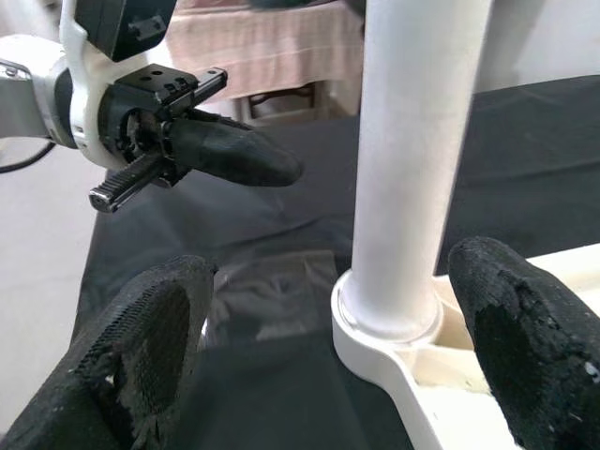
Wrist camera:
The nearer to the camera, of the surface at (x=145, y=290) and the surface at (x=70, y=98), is the surface at (x=145, y=290).
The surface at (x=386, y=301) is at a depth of 20.8 centimeters.
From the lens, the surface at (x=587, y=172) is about 38.4 centimeters away.
